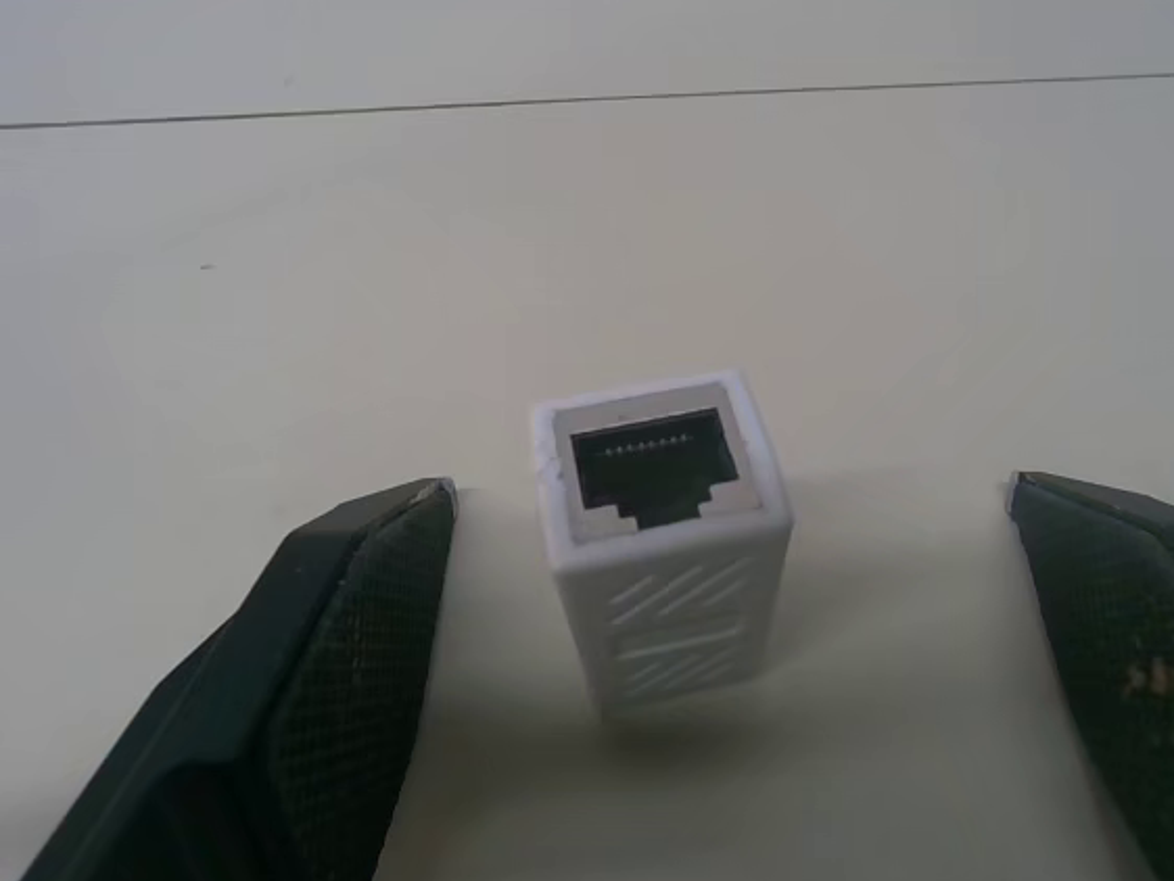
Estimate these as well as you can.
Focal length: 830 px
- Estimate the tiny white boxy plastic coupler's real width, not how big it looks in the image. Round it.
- ~2cm
